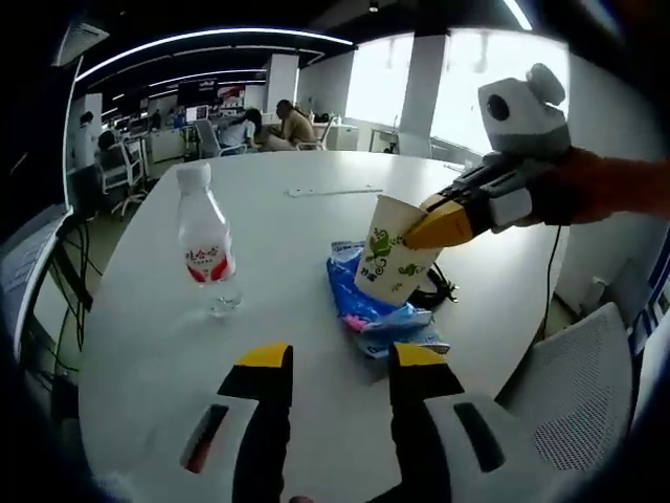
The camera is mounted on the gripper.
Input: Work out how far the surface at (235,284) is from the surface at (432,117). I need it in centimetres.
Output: 316.5 cm
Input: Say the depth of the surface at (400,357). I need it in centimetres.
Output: 8.7 cm
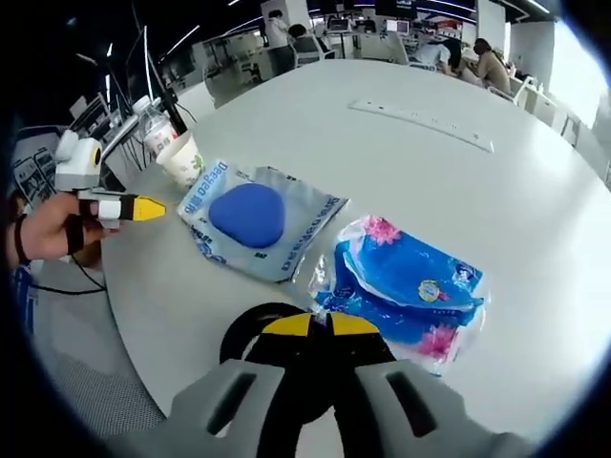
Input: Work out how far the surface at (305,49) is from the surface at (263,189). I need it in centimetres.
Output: 288.7 cm
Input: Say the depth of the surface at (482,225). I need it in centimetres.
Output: 16.9 cm
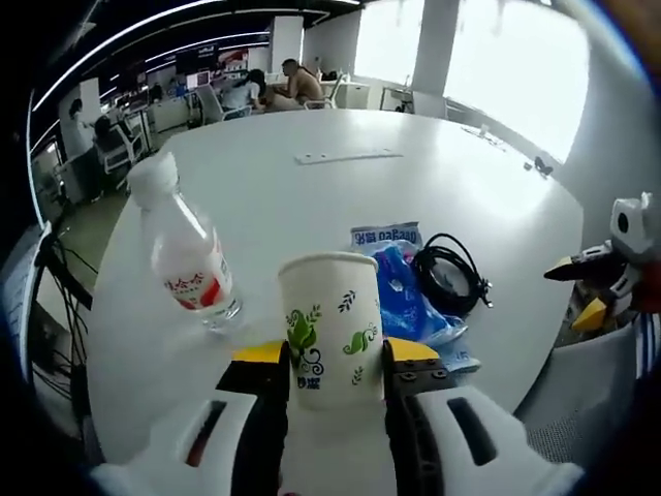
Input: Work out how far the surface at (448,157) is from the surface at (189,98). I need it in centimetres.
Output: 505.6 cm
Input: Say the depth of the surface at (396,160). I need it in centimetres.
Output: 51.7 cm
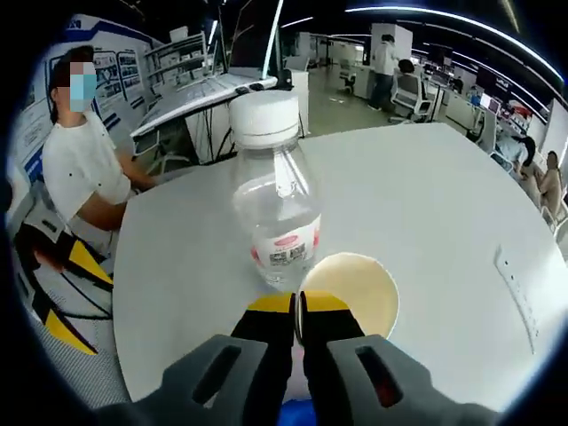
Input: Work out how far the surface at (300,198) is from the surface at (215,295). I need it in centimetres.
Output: 15.5 cm
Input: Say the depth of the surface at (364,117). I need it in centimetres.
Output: 249.4 cm
